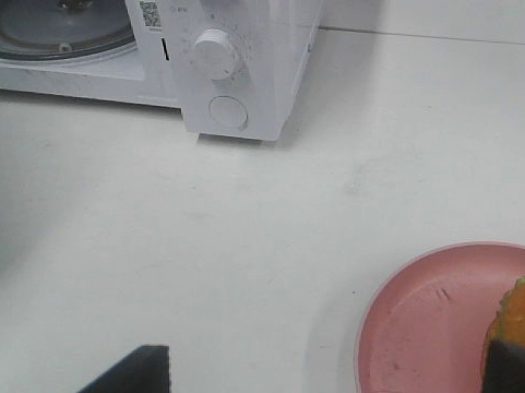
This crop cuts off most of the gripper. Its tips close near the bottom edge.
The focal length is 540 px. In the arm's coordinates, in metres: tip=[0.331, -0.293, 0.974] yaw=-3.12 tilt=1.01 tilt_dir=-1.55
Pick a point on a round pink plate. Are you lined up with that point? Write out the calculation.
Round pink plate: at (425, 372)
Going straight down, the gripper lands: below the image
Gap right in the image ~ 0.075 m
Gap up in the image ~ 0.106 m
Image right, in the arm's axes = (cos(yaw), sin(yaw)) = (cos(-3.12), sin(-3.12)) = (-1.000, -0.022)
Image up, in the arm's axes = (-sin(yaw), cos(yaw)) = (0.022, -1.000)
Move = gap right * image right + gap up * image up = 0.075 * (-1.000, -0.022) + 0.106 * (0.022, -1.000) = (-0.073, -0.108) m
Goal = tip + move = (0.331, -0.293) + (-0.073, -0.108) = (0.258, -0.401) m
Length of the move = sqrt((-0.073)**2 + (-0.108)**2) = 0.130 m
Lined up (within 0.02 m)? 0.130 >= 0.02, so no
